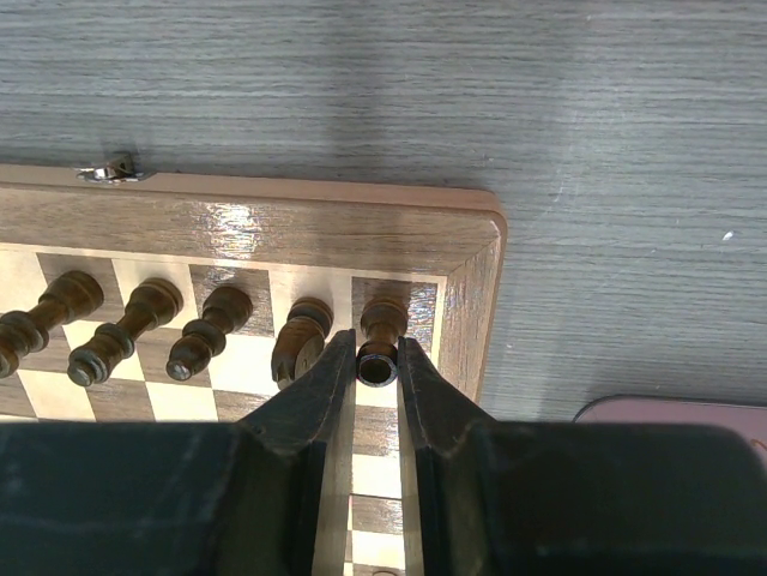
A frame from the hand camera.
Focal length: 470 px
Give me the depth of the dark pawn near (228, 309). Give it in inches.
~6.6 inches

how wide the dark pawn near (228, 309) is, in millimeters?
~14 millimeters

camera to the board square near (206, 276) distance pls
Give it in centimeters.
~17.4 centimeters

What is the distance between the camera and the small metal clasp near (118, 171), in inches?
~6.7 inches

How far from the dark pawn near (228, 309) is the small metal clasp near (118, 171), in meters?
~0.065 meters

